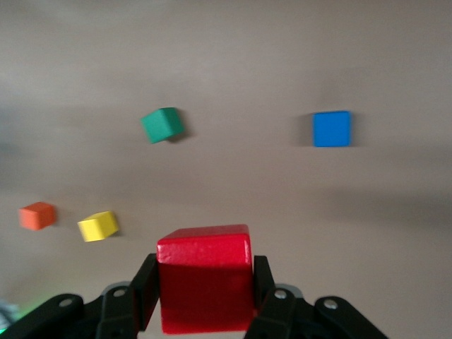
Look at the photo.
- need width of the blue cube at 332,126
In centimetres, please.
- Roughly 5.1 centimetres.
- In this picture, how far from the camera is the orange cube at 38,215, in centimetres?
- The orange cube at 38,215 sits about 64.7 centimetres away.
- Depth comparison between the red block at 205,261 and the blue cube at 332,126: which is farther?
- The blue cube is farther.
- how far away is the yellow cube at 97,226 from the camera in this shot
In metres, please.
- Roughly 0.592 metres.
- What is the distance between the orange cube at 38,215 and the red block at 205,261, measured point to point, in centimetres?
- Close to 67.0 centimetres.
